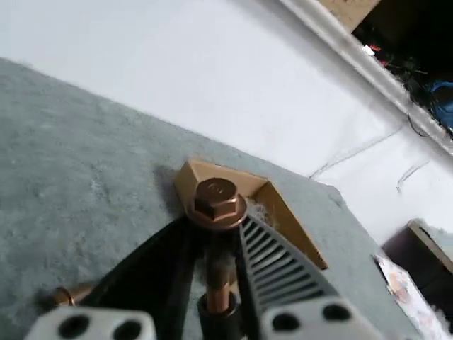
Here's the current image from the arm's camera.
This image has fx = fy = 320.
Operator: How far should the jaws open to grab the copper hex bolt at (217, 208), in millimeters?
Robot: 20 millimeters
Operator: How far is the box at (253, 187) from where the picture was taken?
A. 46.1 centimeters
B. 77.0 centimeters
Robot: A. 46.1 centimeters
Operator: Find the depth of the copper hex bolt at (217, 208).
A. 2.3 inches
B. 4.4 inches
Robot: B. 4.4 inches
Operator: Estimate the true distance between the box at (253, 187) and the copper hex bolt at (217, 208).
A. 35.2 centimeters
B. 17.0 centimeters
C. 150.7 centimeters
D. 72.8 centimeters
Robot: A. 35.2 centimeters
